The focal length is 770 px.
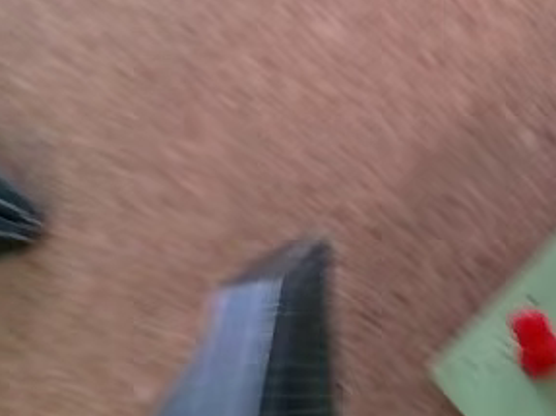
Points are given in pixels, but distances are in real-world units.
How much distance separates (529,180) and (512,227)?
0.011 meters

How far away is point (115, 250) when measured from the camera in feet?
0.550

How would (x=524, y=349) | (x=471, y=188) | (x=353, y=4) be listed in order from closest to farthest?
(x=524, y=349) < (x=471, y=188) < (x=353, y=4)

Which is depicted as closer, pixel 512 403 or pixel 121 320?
pixel 512 403

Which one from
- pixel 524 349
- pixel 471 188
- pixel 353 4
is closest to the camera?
pixel 524 349

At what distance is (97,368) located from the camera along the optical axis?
0.155 meters

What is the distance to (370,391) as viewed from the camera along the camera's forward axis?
0.136 meters

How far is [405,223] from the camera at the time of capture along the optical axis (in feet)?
0.495

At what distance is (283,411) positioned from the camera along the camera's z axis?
0.233ft

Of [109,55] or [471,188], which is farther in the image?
[109,55]

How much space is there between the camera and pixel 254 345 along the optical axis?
0.074 m

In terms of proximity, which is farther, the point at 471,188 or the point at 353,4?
the point at 353,4

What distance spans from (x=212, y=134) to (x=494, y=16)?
7.0 cm

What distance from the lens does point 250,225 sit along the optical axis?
161 mm

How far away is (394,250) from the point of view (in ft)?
0.487

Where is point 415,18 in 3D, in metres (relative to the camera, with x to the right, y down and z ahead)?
(0.032, -0.044, 0.176)

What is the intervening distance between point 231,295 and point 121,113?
114mm

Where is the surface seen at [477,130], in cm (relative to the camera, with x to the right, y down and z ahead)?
(4.2, -1.6, 15.6)

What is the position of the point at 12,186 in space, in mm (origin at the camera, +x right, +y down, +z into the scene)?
(-58, -5, 177)

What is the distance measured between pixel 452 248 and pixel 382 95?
0.041 meters

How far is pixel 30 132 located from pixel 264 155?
2.41 inches

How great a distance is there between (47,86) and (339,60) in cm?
7.5

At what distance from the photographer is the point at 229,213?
16.4 centimetres
